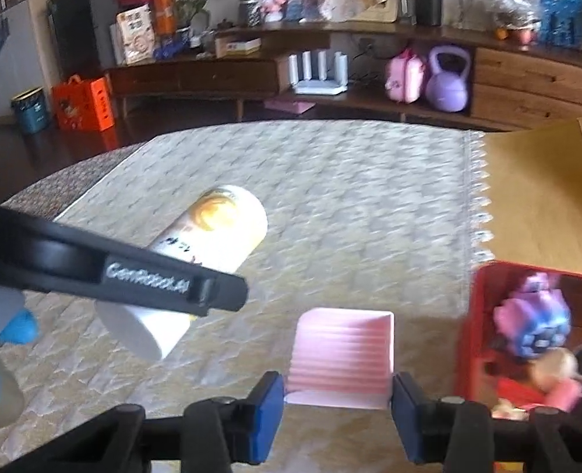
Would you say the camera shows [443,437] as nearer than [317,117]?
Yes

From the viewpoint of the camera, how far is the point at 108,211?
1.735 feet

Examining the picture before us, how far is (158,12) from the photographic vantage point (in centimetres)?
219.9

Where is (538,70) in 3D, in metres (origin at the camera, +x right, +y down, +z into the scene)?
(0.878, -0.635, 1.321)

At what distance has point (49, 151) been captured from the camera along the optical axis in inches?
87.87

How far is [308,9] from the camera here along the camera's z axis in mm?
1870

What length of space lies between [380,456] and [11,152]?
9.633 feet

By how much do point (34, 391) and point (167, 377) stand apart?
0.13 meters

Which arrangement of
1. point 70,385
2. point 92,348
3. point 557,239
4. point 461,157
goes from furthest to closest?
point 461,157
point 557,239
point 92,348
point 70,385

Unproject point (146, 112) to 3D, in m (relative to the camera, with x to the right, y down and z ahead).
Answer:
(-0.871, -0.747, 2.434)

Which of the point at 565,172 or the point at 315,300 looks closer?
the point at 315,300

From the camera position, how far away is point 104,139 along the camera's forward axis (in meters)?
2.20

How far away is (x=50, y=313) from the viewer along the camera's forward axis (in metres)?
0.38

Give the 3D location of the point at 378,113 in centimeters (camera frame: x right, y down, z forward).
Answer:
(38.3, -56.0, 187.6)

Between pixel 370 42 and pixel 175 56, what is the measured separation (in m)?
0.99

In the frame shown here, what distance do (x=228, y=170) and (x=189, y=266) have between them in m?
0.44

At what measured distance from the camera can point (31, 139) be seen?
8.221 ft

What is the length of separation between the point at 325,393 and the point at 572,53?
1.82 meters

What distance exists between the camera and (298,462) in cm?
24.1

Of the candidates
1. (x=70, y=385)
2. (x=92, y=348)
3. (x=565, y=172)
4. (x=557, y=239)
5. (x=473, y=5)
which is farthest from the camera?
(x=473, y=5)

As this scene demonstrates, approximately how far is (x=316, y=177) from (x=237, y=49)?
1619 millimetres

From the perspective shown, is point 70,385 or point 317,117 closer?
point 70,385

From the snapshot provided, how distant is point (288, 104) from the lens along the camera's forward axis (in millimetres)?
2088
